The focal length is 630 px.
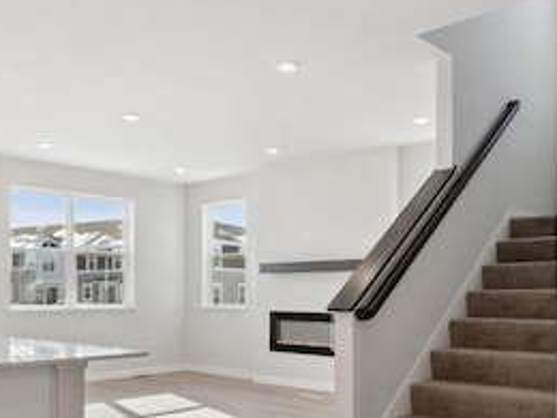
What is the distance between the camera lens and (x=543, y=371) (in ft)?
11.6

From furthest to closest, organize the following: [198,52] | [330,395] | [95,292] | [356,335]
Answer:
[95,292] → [330,395] → [198,52] → [356,335]

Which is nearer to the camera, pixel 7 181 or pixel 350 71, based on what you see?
pixel 350 71

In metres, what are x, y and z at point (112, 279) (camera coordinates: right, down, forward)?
(-2.22, 0.96, 8.24)

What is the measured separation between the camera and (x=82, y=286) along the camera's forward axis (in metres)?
7.89

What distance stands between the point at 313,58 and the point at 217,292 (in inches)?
191

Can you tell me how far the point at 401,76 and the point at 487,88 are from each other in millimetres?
648

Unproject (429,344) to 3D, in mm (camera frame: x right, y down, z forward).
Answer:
(958, 874, 3996)

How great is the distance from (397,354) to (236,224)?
5.11 m

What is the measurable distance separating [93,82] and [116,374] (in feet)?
14.3

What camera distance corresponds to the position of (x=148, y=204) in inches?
341

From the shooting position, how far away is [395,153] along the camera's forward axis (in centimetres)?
704

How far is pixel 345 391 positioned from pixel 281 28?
7.18 ft

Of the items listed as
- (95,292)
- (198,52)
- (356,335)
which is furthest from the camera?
(95,292)

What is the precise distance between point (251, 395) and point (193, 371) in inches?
79.3

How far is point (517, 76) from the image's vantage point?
5.32 meters

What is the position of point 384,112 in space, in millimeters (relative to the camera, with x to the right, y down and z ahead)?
(924, -816, 5809)

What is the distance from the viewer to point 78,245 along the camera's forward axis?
26.0ft

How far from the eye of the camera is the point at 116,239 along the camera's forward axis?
27.5 feet

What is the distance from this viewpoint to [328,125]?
623 centimetres

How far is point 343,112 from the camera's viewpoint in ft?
19.0

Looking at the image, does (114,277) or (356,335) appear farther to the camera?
(114,277)

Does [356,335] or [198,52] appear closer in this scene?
[356,335]
